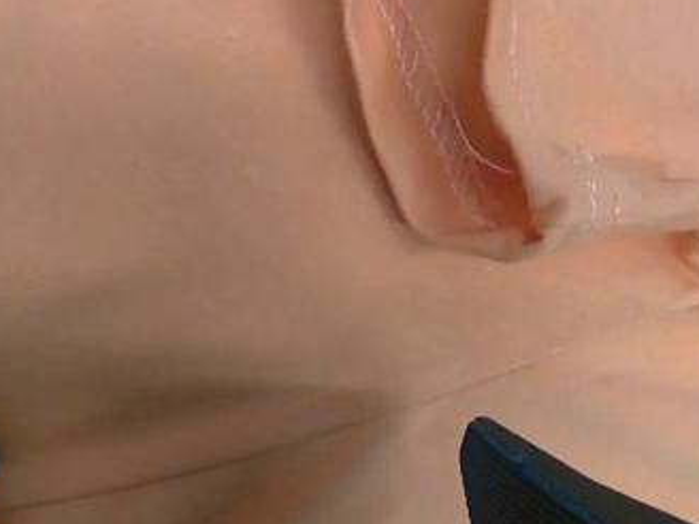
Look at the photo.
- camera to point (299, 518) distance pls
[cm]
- 16cm.
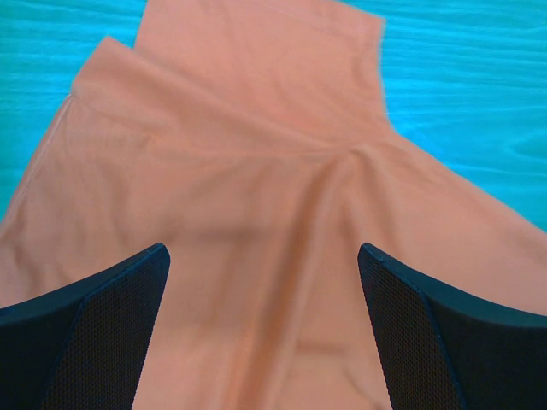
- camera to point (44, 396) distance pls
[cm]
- 7cm.
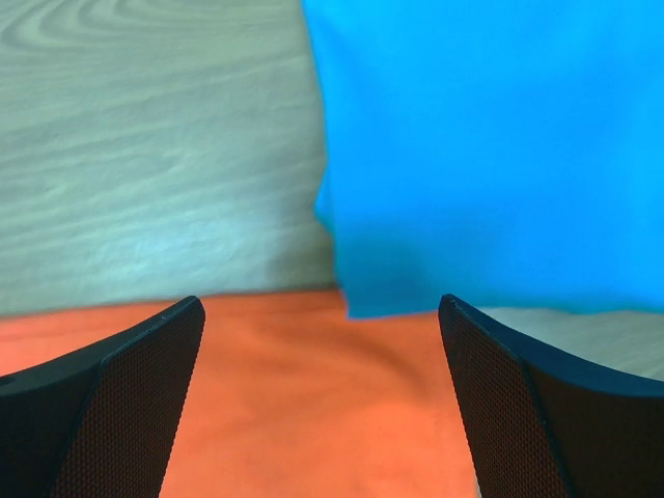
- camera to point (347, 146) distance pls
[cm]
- 17cm.
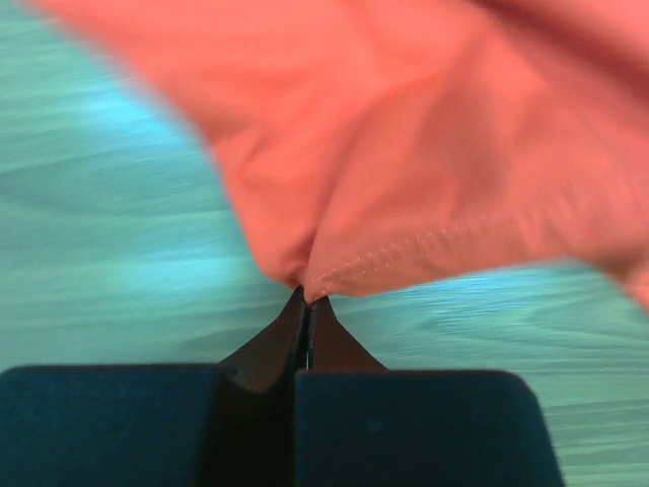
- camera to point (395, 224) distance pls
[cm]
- 16cm.
